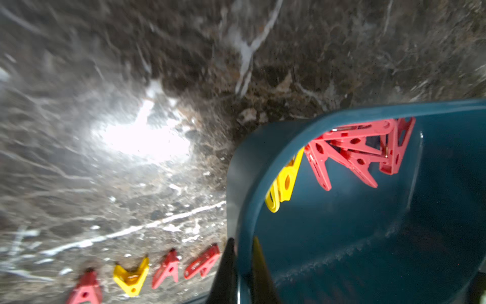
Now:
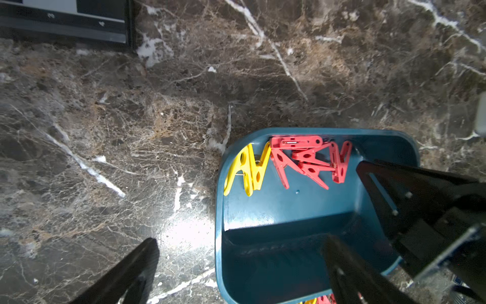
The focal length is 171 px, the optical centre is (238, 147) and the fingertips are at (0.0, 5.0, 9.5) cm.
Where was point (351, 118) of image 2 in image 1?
[396, 85]
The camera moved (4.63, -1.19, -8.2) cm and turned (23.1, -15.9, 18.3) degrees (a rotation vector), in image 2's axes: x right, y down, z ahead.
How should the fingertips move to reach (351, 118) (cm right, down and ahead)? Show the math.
Same point in image 1: (396, 85)
Lens distortion: small
Without the rotation = (396, 85) rotated by (-23.1, 15.9, -18.3) degrees = (454, 85)
Parallax in x = 454 - 351 = 103 px
Pixels from centre = 454 - 238 = 216 px
Depth = (focal length * move right - pixels from centre * move ahead) / parallax = (171 * 4.63 - 216 * (-8.2)) / 103 = (791.73 - (-1771.2)) / 103 = 2562.93 / 103 = 24.9 cm
Right of the camera ~ 16.5 cm
Down from the camera ~ -4.0 cm
Offset = (right, down, depth) - fingertips = (16.5, -4.0, 24.9) - (0.0, 5.0, 9.5) = (16.5, -9.0, 15.4) cm
Is that point where the fingertips would close? no
